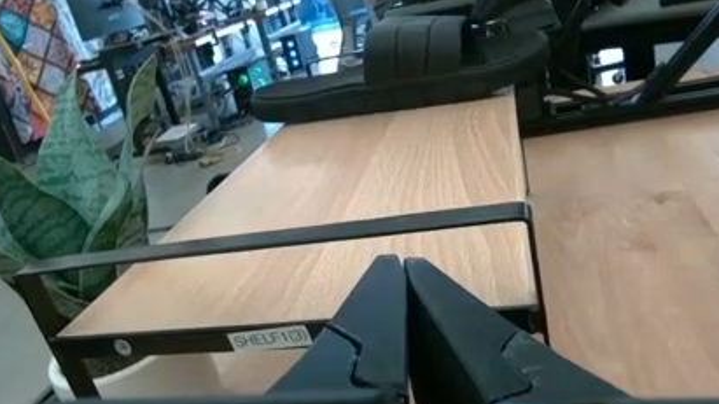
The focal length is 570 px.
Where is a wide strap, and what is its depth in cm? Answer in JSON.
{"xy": [413, 42], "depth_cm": 42.4}
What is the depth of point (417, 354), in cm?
8.6
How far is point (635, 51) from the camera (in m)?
0.921
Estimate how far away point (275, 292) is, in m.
0.221
